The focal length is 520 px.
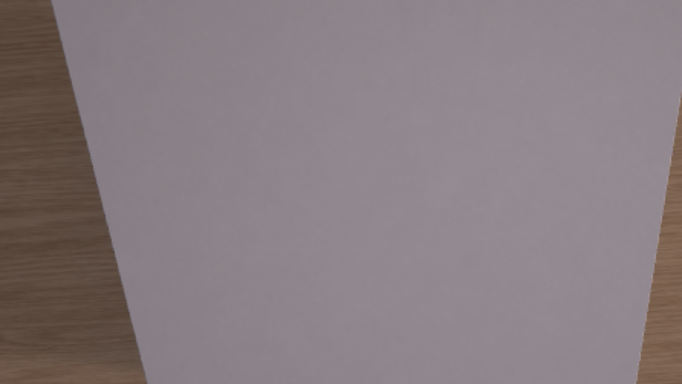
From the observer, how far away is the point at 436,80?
18.8cm

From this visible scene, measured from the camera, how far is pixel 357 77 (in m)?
0.189

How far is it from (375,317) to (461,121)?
9.0 cm

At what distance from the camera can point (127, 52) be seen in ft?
0.621

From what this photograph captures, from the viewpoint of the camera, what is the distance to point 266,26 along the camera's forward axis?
0.605 ft

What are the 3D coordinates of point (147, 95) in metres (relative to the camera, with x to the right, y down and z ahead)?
(-0.070, -0.035, 0.194)

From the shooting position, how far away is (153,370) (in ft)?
0.770

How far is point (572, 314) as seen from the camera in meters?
0.219

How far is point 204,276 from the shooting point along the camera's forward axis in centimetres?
21.8

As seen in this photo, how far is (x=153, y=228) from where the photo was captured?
21.2 centimetres

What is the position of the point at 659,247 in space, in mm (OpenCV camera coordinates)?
(195, 34, 309)

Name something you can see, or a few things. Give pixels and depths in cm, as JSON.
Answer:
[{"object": "box", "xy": [381, 182], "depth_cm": 20.2}]
